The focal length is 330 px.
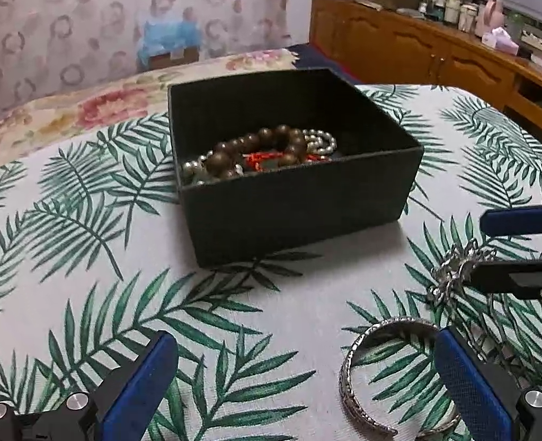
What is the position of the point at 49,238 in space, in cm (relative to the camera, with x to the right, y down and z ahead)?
(-15.6, 1.0, 18.9)

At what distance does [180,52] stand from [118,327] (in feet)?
6.179

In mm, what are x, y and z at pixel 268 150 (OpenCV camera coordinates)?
(-2, -54, 250)

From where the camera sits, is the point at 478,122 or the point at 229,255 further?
the point at 478,122

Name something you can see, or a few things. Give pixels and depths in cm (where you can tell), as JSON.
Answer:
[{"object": "black open box", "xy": [297, 199], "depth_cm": 15.6}, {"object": "brown bead bracelet", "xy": [255, 143]}, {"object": "wooden cabinet", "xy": [414, 40], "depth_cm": 130.2}, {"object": "leaf-print cloth", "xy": [255, 305], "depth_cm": 15.8}, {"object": "silver flower hairpin", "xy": [453, 275], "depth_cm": 15.7}, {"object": "silver bangle", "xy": [392, 379]}]

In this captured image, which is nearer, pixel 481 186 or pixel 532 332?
pixel 532 332

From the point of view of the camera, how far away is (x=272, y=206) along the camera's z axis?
155 mm

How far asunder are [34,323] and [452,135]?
1.251 feet

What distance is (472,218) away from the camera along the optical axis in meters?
0.203

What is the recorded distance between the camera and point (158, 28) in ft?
5.396

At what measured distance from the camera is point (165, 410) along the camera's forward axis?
11.9cm

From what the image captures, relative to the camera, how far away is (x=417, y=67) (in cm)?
134.3

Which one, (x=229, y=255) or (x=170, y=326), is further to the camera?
(x=229, y=255)

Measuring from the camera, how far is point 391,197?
0.178m

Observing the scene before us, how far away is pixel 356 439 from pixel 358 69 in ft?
6.440

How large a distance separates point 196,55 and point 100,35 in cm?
62.2

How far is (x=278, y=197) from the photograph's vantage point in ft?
0.498

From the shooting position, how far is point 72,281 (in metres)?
0.165
